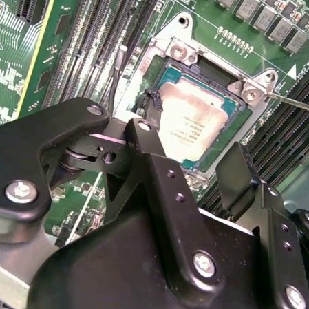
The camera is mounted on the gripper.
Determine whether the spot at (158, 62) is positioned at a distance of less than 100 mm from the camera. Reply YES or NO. NO
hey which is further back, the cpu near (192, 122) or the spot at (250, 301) the cpu near (192, 122)
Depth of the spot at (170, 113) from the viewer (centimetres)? 15.6 cm
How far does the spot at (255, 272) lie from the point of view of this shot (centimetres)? 7.8 cm
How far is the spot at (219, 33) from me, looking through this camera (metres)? 0.137 m
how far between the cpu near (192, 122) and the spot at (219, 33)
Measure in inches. 2.0 in
